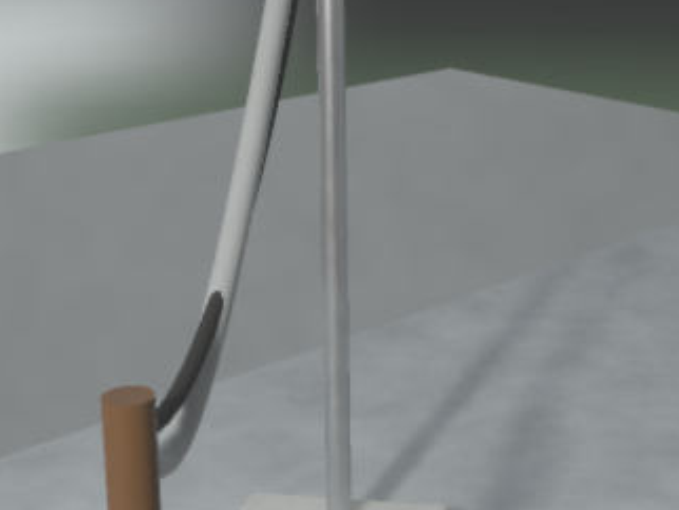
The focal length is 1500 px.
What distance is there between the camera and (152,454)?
0.52 meters

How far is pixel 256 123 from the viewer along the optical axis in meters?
0.65

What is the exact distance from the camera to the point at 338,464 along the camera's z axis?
33.25 inches

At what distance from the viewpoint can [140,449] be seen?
1.703ft

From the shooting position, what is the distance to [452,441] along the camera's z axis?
0.99 meters

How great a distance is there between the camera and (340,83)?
0.78 metres
